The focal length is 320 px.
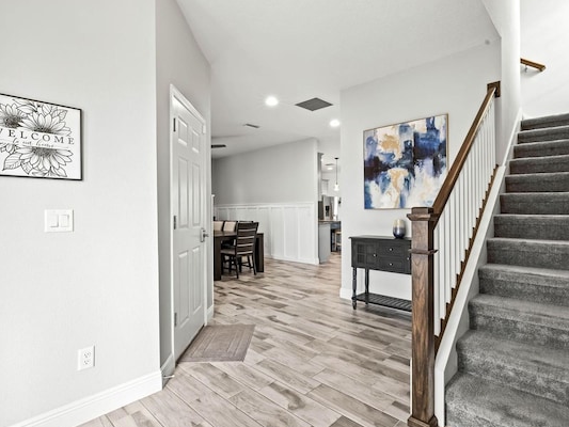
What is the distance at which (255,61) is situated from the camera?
3.57m

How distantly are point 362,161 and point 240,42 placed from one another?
2050 millimetres

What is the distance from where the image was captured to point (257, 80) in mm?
4095

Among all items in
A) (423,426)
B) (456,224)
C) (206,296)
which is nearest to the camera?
(423,426)

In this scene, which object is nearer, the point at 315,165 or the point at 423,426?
the point at 423,426

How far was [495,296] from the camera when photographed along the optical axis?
217 cm

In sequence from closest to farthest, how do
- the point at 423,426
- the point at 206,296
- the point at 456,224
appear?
1. the point at 423,426
2. the point at 456,224
3. the point at 206,296

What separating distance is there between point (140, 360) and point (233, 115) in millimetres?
4356

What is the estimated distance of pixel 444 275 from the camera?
1.93m

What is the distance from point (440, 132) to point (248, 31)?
7.42 feet

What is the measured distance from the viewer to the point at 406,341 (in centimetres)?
288

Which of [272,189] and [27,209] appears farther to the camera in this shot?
[272,189]

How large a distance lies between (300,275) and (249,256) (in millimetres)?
1188

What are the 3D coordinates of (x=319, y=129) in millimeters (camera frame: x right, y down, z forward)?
(723, -1702, 6457)

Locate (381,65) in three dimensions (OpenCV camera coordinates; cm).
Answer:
(112, -170, 362)

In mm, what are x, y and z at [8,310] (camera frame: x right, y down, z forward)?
(-1381, 482, 1670)

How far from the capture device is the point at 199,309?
3.19 metres

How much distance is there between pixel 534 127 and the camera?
3550mm

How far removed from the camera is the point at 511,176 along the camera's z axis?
2.92 meters

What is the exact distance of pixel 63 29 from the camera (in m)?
1.82

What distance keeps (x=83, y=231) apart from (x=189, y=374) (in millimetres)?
1286

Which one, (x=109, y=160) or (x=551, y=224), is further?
(x=551, y=224)

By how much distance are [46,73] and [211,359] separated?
88.1 inches
